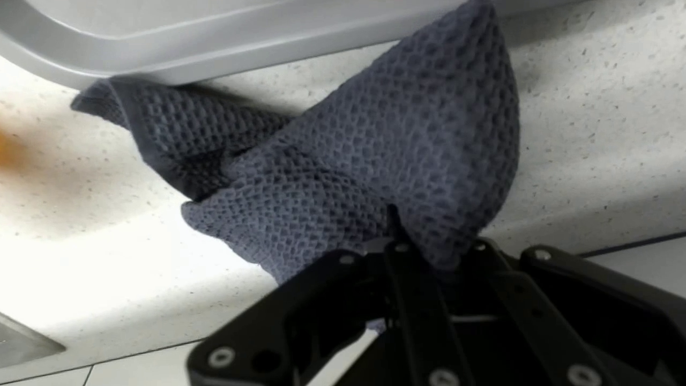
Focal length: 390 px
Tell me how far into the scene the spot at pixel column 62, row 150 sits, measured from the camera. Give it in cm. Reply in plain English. In camera coordinates, the spot at pixel column 62, row 150 has a depth of 22.2 centimeters.
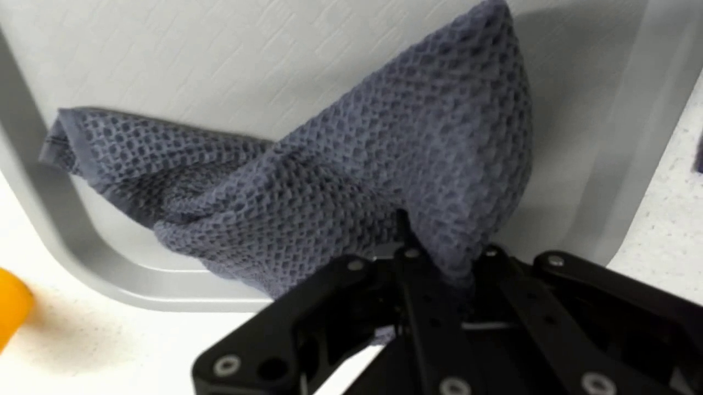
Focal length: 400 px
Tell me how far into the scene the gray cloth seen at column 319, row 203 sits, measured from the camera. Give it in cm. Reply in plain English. In camera coordinates, the gray cloth seen at column 319, row 203 has a depth of 16.0 centimeters.
